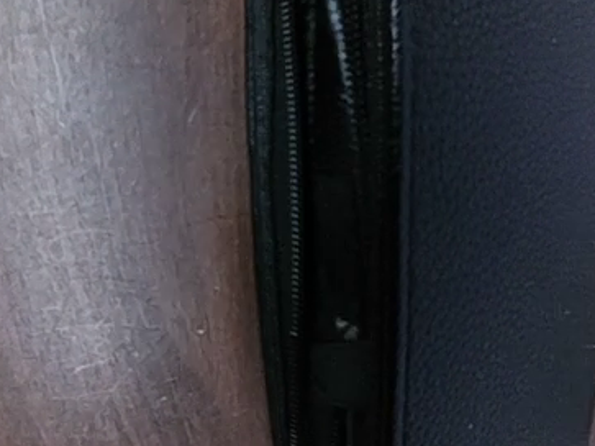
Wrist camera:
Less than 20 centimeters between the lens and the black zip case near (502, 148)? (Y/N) Y.
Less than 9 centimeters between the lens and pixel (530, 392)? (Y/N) N.
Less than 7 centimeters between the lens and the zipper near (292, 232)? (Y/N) N.
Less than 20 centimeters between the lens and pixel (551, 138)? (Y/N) Y.
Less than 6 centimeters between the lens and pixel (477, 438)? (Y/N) N.
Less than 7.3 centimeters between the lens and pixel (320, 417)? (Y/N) N.
